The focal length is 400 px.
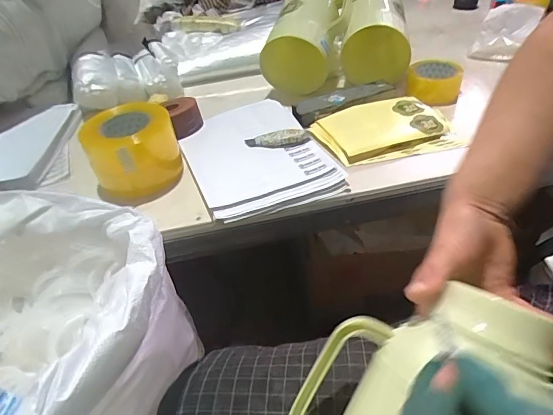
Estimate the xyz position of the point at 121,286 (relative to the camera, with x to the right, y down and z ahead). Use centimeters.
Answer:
(-15.0, 7.6, 39.0)

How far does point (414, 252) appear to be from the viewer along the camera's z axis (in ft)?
2.862

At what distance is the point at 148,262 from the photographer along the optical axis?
399 millimetres

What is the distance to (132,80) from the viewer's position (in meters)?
0.890

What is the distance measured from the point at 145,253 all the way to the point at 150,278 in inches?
1.22

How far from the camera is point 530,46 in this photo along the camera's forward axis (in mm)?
383

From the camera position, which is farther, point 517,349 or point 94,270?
point 94,270

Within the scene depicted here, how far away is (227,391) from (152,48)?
902 millimetres

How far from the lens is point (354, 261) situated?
0.884 metres

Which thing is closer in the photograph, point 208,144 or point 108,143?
point 108,143

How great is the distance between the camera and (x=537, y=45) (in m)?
0.375

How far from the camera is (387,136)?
675mm

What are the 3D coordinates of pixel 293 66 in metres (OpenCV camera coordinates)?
(0.036, -0.304, 0.866)

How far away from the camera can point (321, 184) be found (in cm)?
60.4

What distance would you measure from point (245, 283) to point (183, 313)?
42.1 centimetres

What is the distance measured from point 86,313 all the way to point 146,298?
114 millimetres

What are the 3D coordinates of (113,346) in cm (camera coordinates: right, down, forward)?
(-13.4, 11.4, 33.3)

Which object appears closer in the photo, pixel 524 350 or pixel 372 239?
pixel 524 350

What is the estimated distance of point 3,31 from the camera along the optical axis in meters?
0.777

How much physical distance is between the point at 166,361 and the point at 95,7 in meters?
0.866

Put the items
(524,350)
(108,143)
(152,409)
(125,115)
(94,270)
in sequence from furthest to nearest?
(125,115)
(108,143)
(94,270)
(152,409)
(524,350)

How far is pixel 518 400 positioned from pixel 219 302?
2.612ft

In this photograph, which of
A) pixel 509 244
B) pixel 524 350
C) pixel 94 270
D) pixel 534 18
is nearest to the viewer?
pixel 524 350
